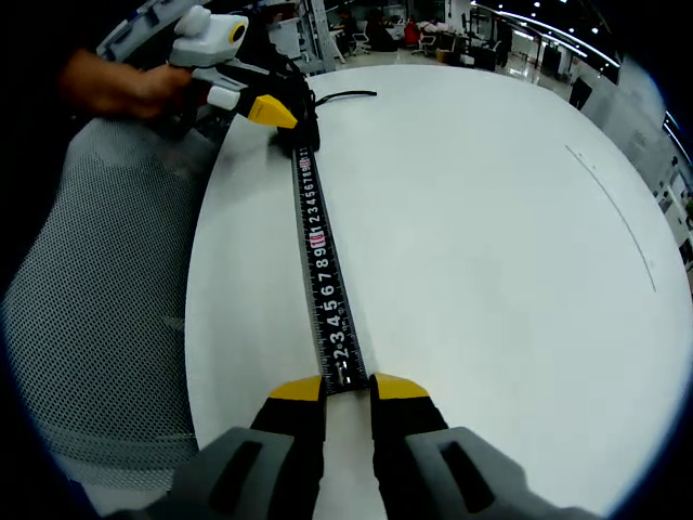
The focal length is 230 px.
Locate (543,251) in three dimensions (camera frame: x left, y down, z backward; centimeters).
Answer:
(-16.9, -1.4, -14.8)

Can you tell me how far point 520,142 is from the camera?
224mm

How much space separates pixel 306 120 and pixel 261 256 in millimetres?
151

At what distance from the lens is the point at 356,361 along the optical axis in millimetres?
113

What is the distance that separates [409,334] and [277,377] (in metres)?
0.090

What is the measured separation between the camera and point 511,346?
12.1 centimetres

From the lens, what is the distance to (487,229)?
164mm

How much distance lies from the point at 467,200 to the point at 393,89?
30.5 cm

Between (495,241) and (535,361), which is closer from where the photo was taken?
(535,361)

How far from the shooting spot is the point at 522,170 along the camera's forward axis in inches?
7.71

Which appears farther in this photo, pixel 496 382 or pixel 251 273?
pixel 251 273

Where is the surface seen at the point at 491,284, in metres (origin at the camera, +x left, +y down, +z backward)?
(-0.102, 0.012, -0.143)

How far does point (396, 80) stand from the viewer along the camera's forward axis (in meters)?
0.351

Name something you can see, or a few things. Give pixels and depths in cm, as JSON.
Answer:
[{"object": "blade", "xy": [317, 250], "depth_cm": 15.6}]

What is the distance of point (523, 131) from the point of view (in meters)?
0.241

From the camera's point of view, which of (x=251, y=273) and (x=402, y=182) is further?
(x=402, y=182)

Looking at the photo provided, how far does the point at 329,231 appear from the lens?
16.5 centimetres

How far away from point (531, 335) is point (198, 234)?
31.1 cm
